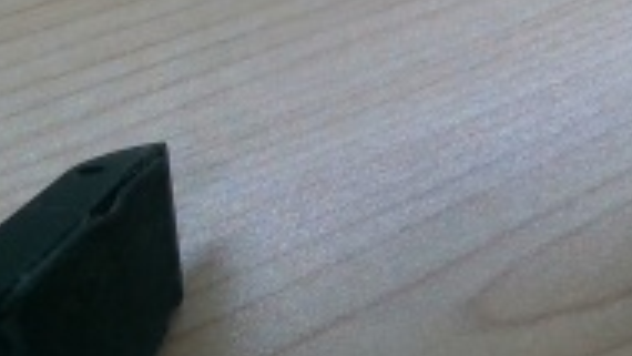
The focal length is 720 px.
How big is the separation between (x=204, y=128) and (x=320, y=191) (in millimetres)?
22

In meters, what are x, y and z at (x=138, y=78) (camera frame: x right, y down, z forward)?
(-0.028, -0.016, 0.120)

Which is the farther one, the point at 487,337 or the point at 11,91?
the point at 11,91

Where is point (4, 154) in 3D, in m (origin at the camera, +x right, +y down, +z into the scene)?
(-0.047, -0.004, 0.116)

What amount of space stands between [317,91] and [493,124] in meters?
0.029

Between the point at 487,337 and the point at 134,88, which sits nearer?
the point at 487,337

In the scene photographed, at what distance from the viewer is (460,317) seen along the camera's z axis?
0.098 meters

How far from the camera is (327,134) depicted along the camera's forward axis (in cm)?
11.2

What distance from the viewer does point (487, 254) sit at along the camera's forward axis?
4.00 inches

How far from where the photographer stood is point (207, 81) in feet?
0.390

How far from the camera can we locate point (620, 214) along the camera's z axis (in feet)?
0.335

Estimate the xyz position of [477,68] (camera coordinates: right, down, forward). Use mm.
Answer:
(27, -18, 115)

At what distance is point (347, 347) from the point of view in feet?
0.322

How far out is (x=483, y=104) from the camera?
0.368ft

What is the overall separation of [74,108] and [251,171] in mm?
31

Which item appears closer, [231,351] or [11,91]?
[231,351]

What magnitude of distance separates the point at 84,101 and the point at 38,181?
0.015 metres

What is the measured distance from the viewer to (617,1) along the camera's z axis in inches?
4.68

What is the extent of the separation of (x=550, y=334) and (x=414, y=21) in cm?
5.6

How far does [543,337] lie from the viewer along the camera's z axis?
0.096 meters
